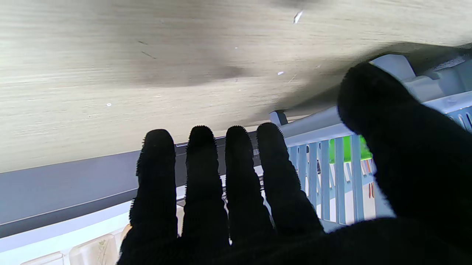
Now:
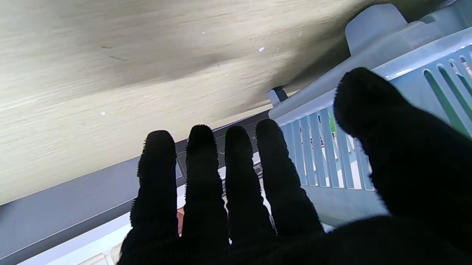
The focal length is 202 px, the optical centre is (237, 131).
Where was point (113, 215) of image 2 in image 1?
[83, 211]
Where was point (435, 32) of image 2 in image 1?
[438, 90]
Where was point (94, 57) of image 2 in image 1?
[125, 50]
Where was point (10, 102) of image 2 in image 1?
[21, 76]
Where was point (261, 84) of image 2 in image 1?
[267, 104]
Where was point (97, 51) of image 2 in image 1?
[131, 45]
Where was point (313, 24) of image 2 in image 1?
[333, 60]
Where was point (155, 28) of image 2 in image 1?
[195, 34]
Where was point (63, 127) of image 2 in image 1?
[63, 111]
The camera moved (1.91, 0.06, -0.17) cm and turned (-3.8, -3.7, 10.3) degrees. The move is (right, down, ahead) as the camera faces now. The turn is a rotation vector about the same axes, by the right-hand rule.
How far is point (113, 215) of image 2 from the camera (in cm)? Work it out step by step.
In image 1: (83, 211)
Lens distortion: small
Without the rotation = (83, 211) rotated by (3.8, 3.7, -10.3) degrees = (121, 216)
Parallax in x = 121 - 113 = 8 px, too small to triangulate
Depth by eye ≈ 53.1 cm
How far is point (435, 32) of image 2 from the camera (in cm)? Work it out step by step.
In image 1: (438, 90)
Lens distortion: too large to triangulate
Depth by eye ≈ 18.7 cm
